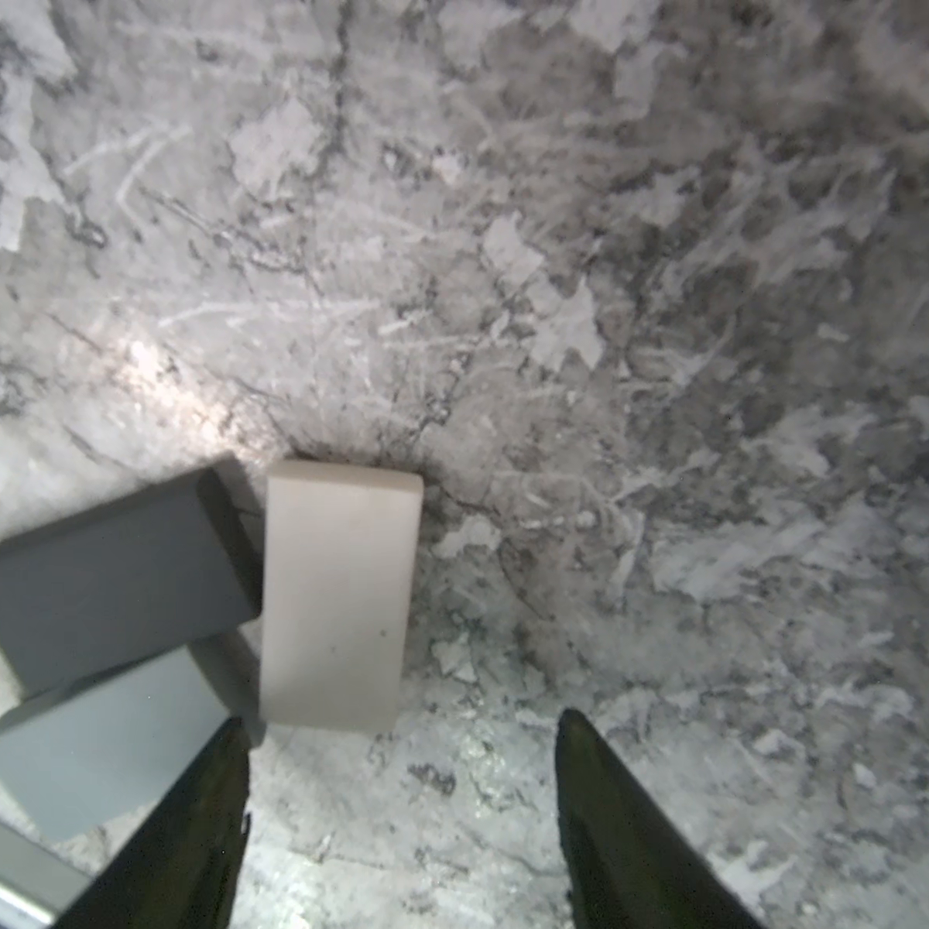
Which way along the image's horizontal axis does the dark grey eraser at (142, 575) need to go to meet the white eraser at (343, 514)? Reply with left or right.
right
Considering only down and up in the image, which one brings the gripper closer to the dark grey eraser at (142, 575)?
up
